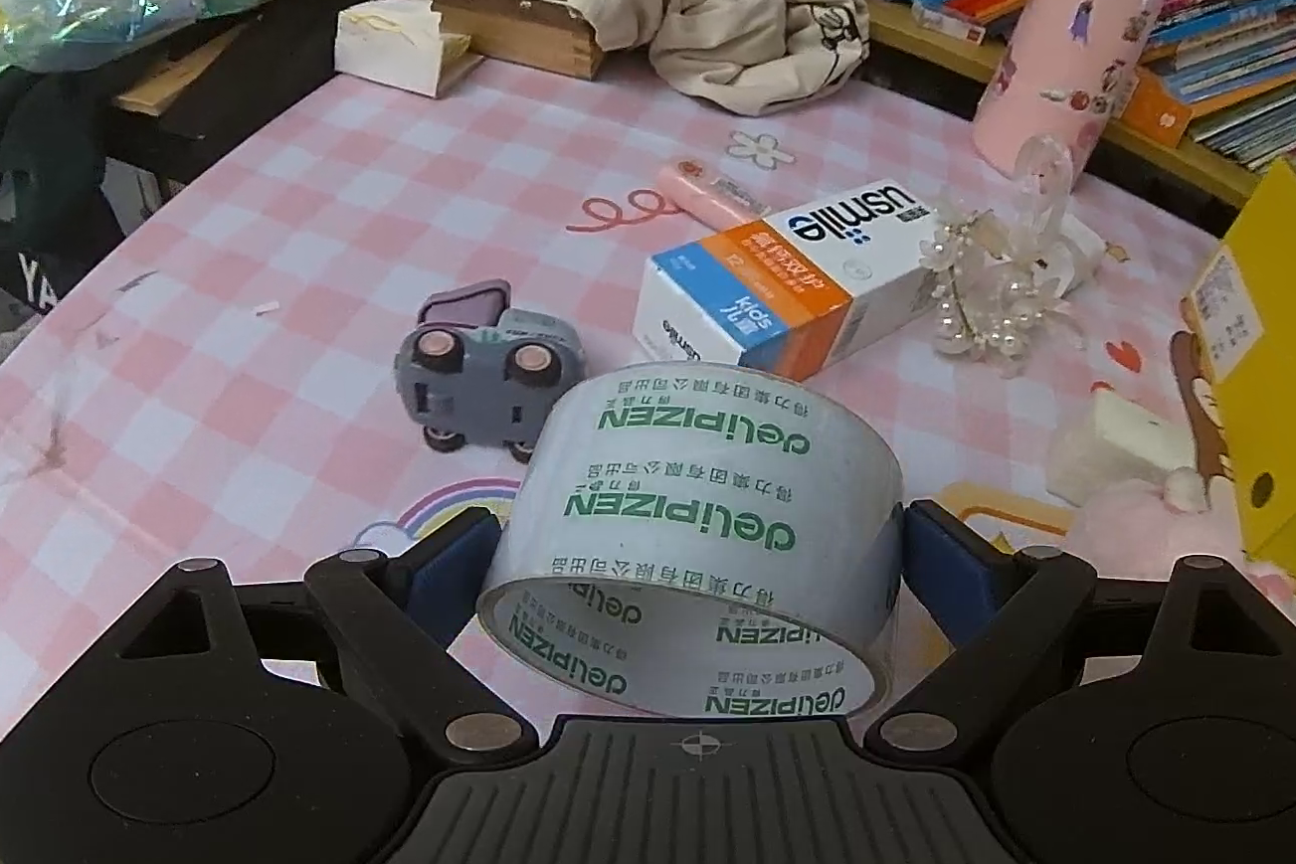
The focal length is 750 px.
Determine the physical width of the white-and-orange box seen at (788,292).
6.3cm
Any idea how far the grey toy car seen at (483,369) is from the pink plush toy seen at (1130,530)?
19.4cm
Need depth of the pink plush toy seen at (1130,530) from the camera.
18.3cm
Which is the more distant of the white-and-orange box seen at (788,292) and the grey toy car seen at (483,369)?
the white-and-orange box
